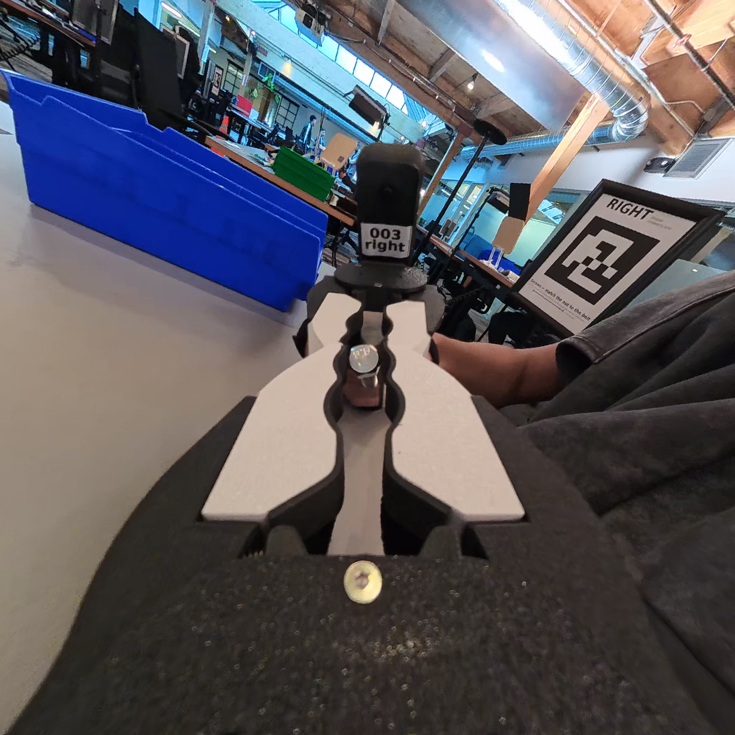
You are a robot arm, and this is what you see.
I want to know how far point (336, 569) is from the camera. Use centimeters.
5.0 cm

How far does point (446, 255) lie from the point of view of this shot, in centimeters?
331.2 cm

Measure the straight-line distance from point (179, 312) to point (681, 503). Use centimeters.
43.8 cm

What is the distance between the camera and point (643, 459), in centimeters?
25.5 cm

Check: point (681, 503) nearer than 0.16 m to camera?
nope

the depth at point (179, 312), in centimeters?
28.2 cm

